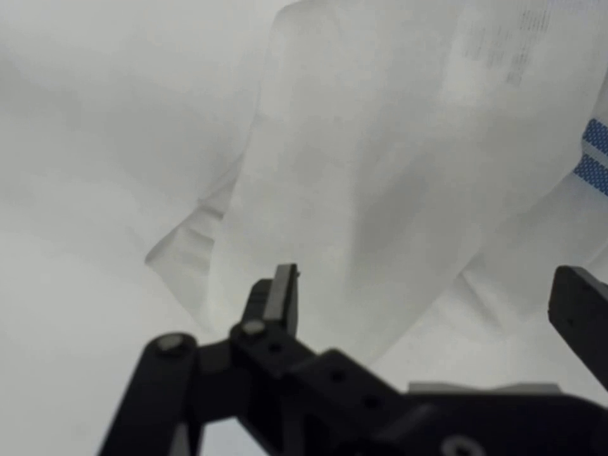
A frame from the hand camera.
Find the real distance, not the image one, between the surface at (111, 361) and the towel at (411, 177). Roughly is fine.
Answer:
0.29 metres
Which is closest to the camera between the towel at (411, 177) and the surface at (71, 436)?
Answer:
the towel at (411, 177)
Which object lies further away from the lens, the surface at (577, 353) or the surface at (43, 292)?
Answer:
the surface at (43, 292)
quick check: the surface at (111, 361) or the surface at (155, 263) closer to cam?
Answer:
the surface at (155, 263)
